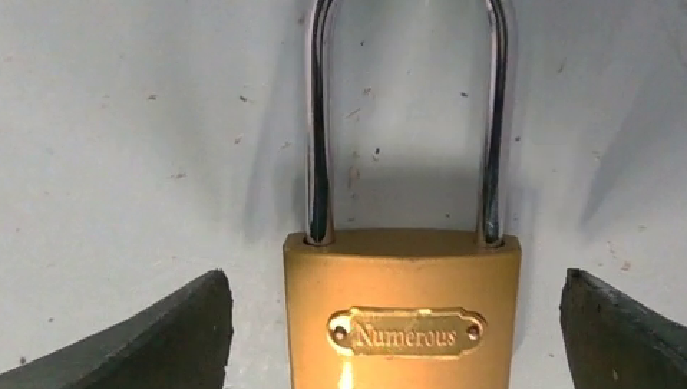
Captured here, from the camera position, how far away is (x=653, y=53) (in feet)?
0.445

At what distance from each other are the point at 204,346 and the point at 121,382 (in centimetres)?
3.8

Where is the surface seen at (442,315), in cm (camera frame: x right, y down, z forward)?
(2.4, 2.9, 14.5)

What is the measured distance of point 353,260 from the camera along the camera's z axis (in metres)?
0.143

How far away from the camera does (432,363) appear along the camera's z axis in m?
0.149

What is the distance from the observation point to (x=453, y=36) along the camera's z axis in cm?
13.9

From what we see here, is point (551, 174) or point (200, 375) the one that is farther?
point (551, 174)

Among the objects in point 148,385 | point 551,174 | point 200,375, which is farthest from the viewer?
point 551,174

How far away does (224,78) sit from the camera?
0.147 meters

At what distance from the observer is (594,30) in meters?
0.135

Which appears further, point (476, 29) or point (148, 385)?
point (476, 29)

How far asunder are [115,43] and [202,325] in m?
0.068

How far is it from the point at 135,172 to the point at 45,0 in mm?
43

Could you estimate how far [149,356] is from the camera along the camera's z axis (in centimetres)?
10.2

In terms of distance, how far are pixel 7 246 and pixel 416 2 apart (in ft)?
0.399

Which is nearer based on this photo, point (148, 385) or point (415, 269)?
point (148, 385)

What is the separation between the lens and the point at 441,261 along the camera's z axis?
14.1 centimetres

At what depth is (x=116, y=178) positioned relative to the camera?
0.158 metres

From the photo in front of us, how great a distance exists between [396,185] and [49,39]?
87 mm

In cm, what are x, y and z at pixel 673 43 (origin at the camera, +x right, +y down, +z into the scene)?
(7.5, -3.4, 13.4)

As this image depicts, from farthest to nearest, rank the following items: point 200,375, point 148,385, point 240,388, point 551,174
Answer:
1. point 240,388
2. point 551,174
3. point 200,375
4. point 148,385

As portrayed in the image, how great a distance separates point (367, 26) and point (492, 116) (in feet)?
0.116

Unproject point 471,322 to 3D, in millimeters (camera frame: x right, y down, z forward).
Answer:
(31, 31, 146)
